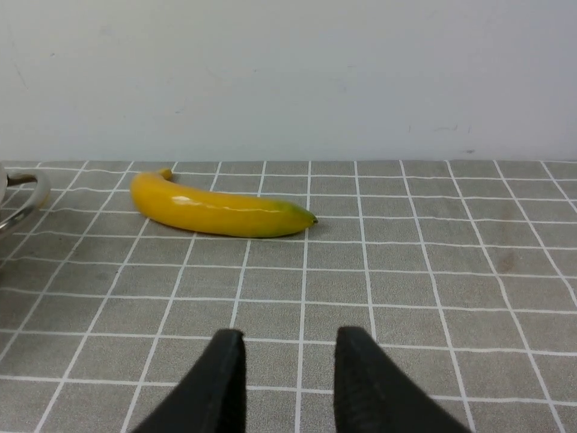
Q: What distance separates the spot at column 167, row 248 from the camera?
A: Its depth is about 45.2 cm.
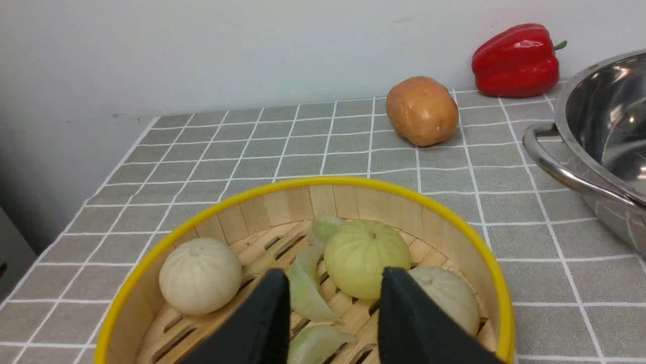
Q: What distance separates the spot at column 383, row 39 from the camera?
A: Its depth is about 40.7 cm.
